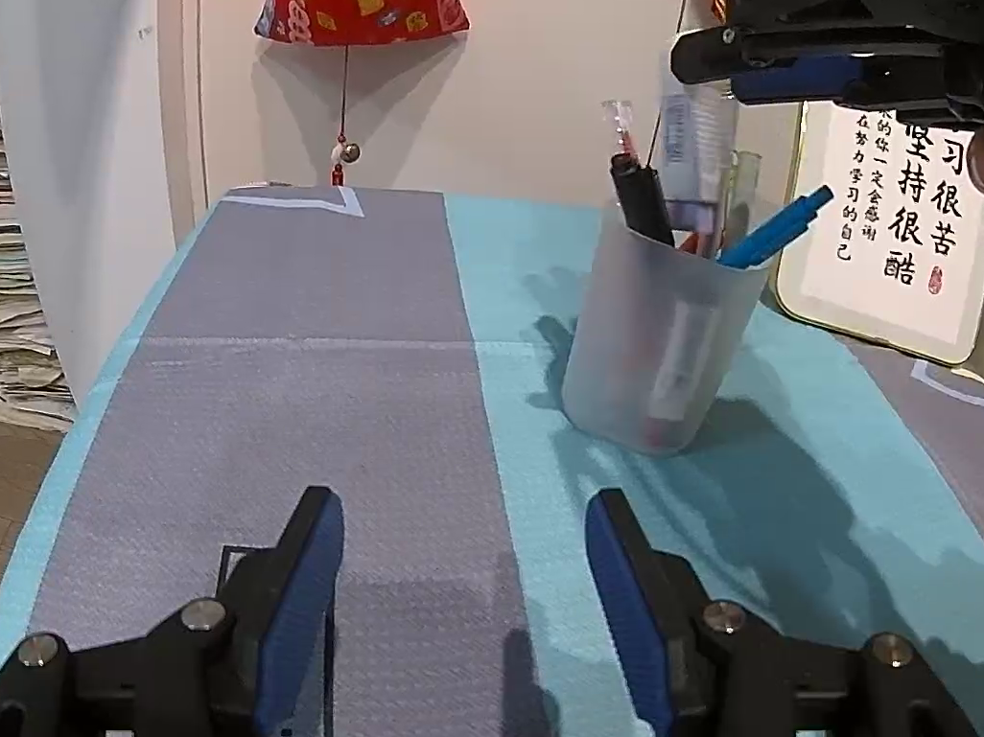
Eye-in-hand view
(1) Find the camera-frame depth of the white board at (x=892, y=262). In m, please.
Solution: 0.336 meters
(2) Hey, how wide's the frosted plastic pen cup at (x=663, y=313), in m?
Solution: 0.064 meters
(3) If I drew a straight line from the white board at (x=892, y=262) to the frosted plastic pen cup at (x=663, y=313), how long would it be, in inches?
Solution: 10.5 inches
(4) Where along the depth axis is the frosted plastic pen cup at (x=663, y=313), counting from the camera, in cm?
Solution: 20.7 centimeters
